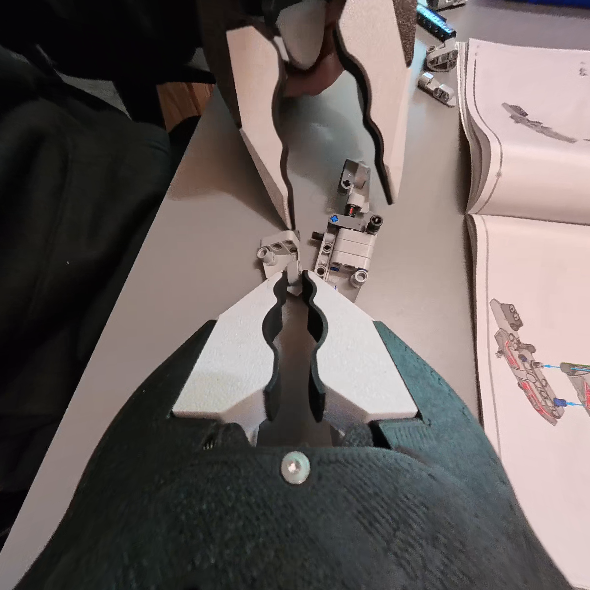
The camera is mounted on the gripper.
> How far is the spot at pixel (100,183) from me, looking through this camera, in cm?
18.3 cm
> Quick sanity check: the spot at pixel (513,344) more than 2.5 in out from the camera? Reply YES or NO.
YES
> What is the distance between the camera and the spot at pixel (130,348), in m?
0.151 m
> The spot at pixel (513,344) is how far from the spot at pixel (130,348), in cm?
22.8 cm
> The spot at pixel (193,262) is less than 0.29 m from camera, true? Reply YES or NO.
YES
